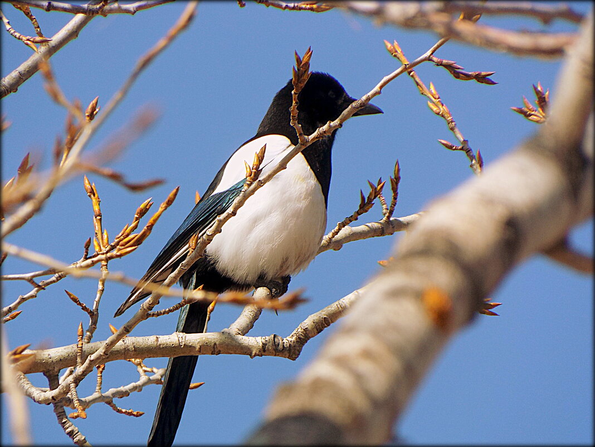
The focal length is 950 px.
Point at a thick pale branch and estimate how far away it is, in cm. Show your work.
Position in the image: (195, 342)
Opposite edges: (17, 366), (362, 290)
Span in the image = sqrt((362 - 17)^2 + (366 - 290)^2) = 353 px
Real span ≈ 33.1 cm
Depth = focal length * real span / span in the image = 950 * 33.1 / 353 = 89.1 cm
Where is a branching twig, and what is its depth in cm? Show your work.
Position in the image: (359, 212)
Opposite edges: (323, 244), (384, 182)
Span in the image = sqrt((384 - 323)^2 + (244 - 182)^2) = 87 px
Real span ≈ 9.0 cm
Depth = focal length * real span / span in the image = 950 * 9.0 / 87 = 98.3 cm
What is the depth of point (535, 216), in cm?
53.5
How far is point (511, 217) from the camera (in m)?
0.531
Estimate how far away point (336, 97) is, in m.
1.201
